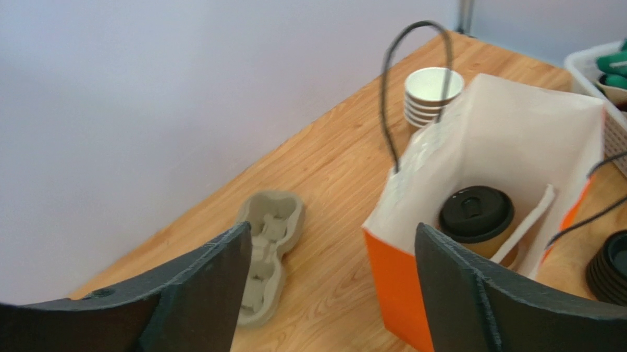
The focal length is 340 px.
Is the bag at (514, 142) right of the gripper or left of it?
right

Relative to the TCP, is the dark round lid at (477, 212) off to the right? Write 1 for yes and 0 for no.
1

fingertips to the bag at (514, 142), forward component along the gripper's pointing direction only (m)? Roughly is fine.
0.20

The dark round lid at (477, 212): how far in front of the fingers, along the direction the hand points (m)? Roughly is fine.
0.16

